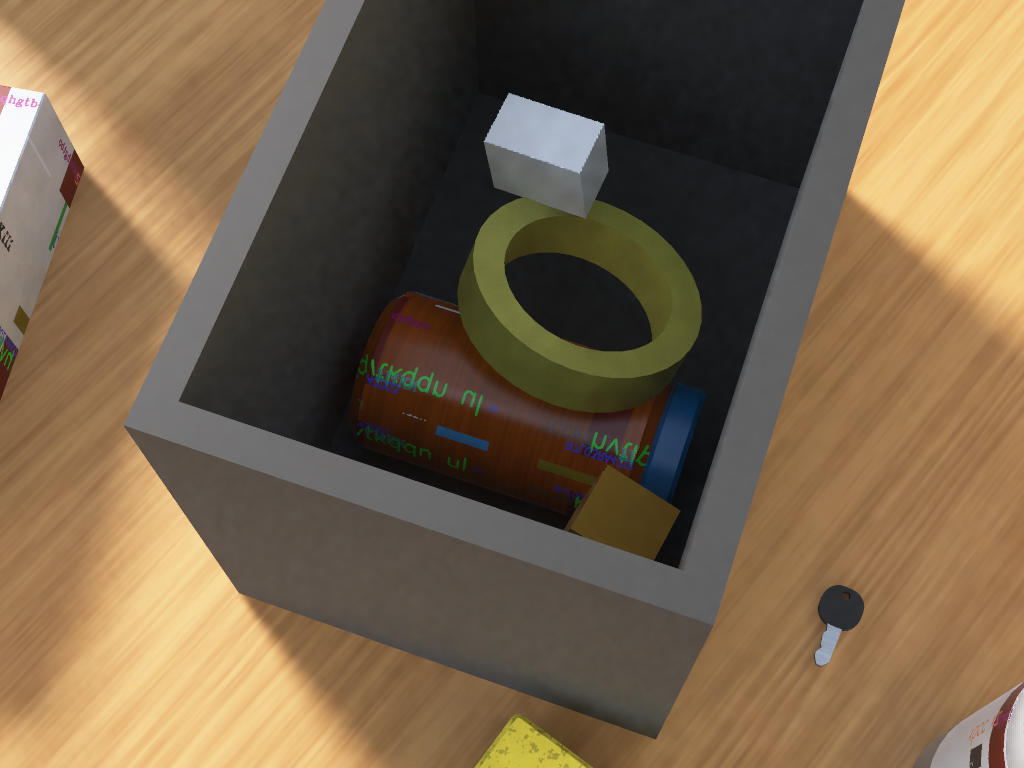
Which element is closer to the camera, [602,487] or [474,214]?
[602,487]

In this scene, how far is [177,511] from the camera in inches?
28.23

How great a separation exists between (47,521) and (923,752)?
0.411 m

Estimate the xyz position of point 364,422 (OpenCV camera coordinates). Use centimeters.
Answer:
(-6.5, 1.7, 67.2)

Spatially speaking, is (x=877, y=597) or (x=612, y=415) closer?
(x=612, y=415)

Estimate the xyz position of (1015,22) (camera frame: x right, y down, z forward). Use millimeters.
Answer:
(268, -193, 817)

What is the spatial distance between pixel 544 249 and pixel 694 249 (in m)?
0.107

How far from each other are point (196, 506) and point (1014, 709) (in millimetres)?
301

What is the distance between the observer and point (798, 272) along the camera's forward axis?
0.517m

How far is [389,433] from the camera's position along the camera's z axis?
0.671 m

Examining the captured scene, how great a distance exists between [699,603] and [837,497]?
261 mm

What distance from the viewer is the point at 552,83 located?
2.515ft

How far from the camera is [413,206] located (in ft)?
2.417

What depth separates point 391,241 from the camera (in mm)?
716

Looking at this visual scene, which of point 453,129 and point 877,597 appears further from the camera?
point 453,129

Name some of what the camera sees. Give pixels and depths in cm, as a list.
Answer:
- key (837,618): 69.2 cm

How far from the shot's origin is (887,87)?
0.802m

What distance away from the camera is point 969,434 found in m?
0.729
